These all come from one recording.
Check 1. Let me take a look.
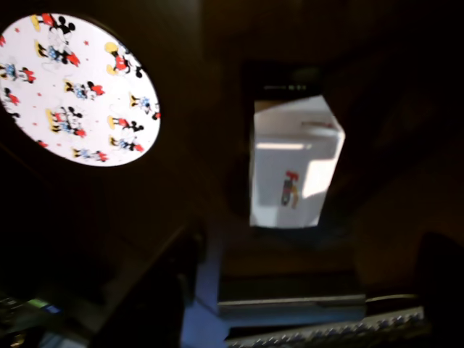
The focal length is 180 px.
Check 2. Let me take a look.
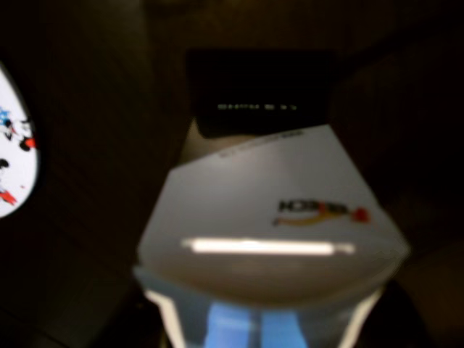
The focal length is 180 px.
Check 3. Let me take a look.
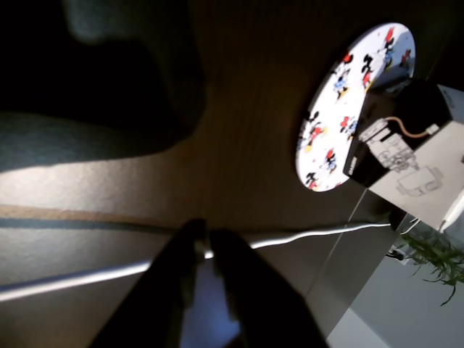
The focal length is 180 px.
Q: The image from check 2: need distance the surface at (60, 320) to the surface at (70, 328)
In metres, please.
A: 0.020 metres.
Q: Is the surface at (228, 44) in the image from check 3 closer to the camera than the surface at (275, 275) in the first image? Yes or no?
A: Yes.
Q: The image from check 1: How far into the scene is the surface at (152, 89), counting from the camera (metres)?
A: 0.147 metres.
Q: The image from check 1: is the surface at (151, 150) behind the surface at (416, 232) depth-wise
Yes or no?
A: No.
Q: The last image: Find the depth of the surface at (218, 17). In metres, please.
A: 0.074 metres.
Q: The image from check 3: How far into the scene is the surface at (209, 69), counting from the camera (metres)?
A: 0.081 metres.
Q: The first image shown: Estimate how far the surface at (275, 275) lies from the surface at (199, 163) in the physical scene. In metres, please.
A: 0.195 metres.
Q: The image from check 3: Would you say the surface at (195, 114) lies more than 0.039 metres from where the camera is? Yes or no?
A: Yes.
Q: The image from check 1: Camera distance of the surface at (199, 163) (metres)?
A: 0.176 metres.
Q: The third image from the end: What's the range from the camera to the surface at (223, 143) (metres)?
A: 0.167 metres.
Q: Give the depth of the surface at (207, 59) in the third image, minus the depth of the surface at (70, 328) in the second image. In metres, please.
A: -0.136 metres.
